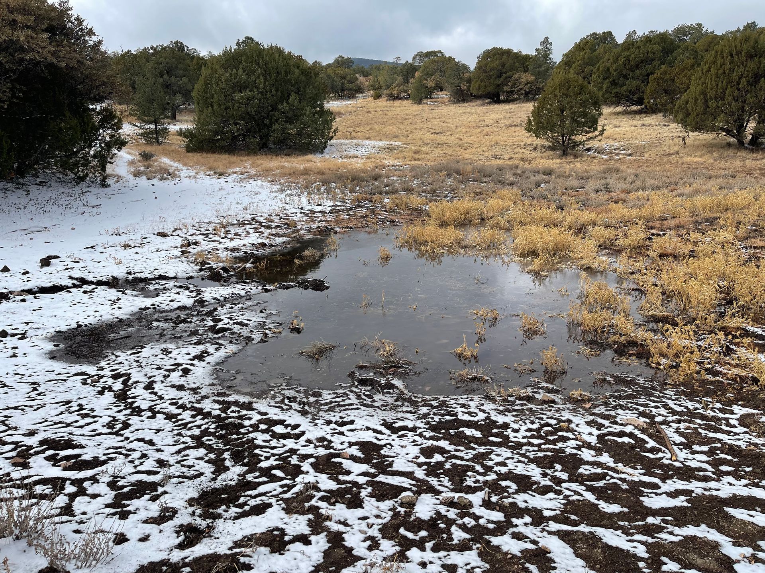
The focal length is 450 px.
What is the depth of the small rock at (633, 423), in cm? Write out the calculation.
Endpoints: (624, 418), (646, 427)
Real span ≈ 22.7 cm
Span in the image = √((646 - 624)² + (427 - 418)²) = 24 px
Distance = focal length × real span / span in the image = 450 × 22.7 / 24 = 425.6 cm
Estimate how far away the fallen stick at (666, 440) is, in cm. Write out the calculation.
Endpoints: (655, 421), (675, 461)
Real span ≈ 38.9 cm
Span in the image = √((675 - 655)² + (461 - 421)²) = 45 px
Distance = focal length × real span / span in the image = 450 × 38.9 / 45 = 389.0 cm
